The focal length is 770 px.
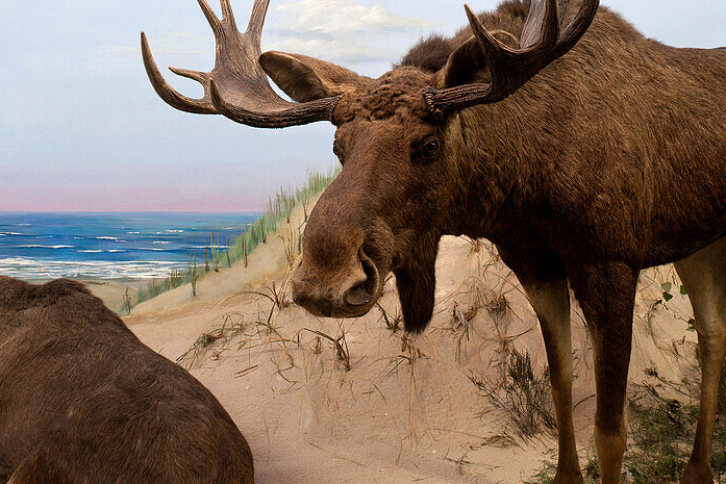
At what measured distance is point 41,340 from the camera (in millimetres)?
3561

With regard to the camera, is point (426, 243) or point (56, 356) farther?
point (56, 356)

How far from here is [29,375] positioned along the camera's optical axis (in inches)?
132

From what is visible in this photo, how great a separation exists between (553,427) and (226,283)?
3364 millimetres

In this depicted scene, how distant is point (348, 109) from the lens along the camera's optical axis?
2.55 metres

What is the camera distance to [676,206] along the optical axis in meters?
2.93

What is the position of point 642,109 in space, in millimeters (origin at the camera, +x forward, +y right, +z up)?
(2899, 1037, 492)

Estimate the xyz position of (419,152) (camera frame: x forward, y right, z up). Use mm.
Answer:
(2471, 179, 287)

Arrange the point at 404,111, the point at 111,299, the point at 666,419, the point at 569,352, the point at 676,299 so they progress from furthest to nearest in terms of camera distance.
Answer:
the point at 111,299, the point at 676,299, the point at 666,419, the point at 569,352, the point at 404,111

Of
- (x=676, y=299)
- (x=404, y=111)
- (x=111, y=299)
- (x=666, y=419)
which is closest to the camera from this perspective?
(x=404, y=111)

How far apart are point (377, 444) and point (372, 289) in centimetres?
217

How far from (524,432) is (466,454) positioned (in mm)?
377

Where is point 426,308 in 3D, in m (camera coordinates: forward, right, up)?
(2.77, 0.23, -0.24)

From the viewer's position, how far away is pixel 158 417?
9.51ft

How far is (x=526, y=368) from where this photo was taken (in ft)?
14.8

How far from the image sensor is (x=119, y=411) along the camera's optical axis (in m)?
2.94

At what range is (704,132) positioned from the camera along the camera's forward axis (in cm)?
301

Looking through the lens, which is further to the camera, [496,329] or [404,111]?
[496,329]

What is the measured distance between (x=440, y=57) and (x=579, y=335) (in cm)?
254

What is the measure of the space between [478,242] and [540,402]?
1314mm

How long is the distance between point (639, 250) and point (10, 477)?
2.62 m

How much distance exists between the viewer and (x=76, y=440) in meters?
2.88

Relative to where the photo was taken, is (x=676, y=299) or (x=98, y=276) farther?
(x=98, y=276)
